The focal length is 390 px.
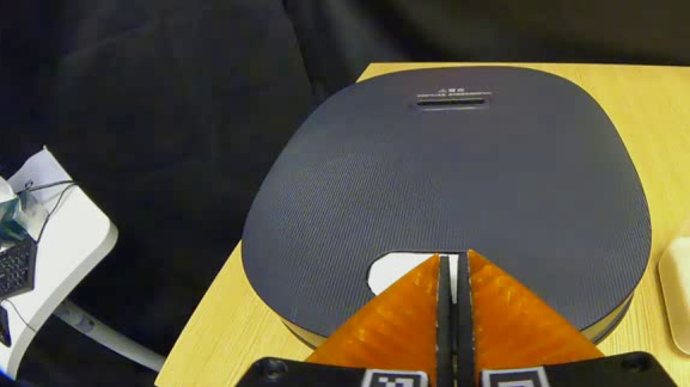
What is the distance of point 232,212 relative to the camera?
968mm

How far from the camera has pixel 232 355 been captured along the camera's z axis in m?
0.314

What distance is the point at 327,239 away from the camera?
6.80 inches

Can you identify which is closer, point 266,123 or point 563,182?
point 563,182

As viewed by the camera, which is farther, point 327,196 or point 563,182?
point 327,196

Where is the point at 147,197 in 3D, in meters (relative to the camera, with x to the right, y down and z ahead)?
(-0.477, 0.041, 0.827)

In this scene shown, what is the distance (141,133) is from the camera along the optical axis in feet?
2.453

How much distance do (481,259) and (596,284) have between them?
50 mm

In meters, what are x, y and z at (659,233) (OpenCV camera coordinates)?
(0.294, 0.066, 0.277)

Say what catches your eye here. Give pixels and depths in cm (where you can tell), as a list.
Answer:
- button [401,269]
- rice cooker [449,177]: 17.7 cm
- side desk [54,249]

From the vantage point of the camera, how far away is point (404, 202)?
175 mm

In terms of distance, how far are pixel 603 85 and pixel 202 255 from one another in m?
1.028

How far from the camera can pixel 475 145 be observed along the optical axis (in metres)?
0.186

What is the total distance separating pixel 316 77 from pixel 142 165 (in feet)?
1.580

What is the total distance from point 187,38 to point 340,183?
2.272ft

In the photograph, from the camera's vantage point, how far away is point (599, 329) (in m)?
0.128

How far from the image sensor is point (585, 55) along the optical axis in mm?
544
